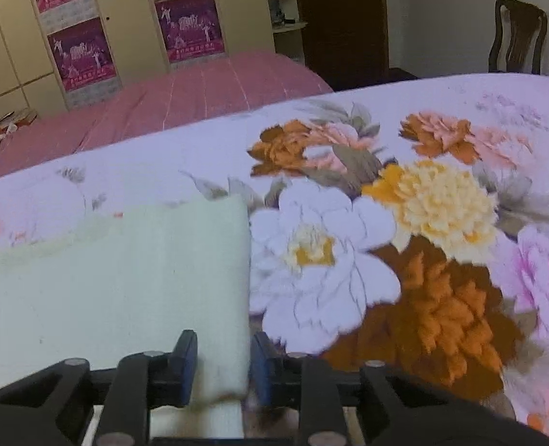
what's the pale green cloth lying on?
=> It's lying on a white sheet with a large floral print.
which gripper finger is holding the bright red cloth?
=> The cloth by the gripper is pale green, not red.
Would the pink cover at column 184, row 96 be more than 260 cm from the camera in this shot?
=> No.
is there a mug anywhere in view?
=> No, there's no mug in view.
